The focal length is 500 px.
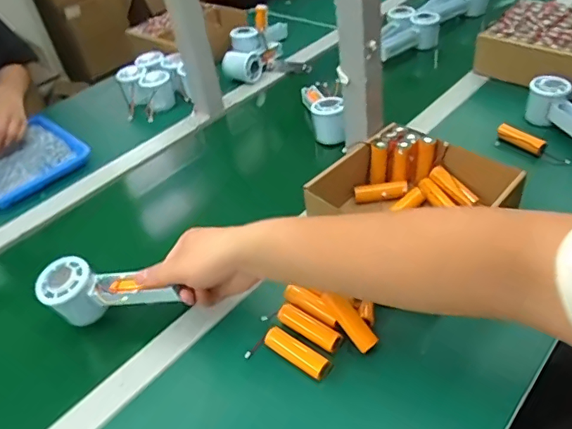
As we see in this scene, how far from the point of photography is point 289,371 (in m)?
0.524

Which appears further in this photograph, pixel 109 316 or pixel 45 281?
pixel 109 316

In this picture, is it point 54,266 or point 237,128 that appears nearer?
point 54,266

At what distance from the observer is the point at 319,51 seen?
982 mm

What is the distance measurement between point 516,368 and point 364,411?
0.503 ft

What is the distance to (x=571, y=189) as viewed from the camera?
0.694m

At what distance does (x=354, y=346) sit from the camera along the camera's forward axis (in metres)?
0.510

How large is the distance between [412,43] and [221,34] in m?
0.429

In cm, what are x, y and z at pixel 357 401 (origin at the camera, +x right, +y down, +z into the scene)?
(7.3, 19.2, 50.7)

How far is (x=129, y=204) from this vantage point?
1.079 meters

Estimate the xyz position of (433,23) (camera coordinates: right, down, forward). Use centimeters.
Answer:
(30.3, -39.2, 100.9)

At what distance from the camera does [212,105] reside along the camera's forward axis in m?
0.909

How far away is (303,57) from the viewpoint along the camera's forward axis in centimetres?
100.1

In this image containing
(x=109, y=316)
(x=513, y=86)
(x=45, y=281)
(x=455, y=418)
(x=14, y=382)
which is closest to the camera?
(x=455, y=418)

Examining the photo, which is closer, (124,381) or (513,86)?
(124,381)

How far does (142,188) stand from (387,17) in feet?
2.105

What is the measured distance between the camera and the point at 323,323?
52.9 centimetres

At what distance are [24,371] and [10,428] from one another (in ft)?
0.352

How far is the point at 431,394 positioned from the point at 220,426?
0.216 m

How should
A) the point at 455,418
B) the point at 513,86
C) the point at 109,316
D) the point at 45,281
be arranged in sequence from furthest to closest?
the point at 513,86, the point at 109,316, the point at 45,281, the point at 455,418

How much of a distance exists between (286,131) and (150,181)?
1.007 feet

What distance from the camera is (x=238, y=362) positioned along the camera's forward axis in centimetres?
53.0

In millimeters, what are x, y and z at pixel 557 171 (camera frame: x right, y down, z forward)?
(386, -61, 693)
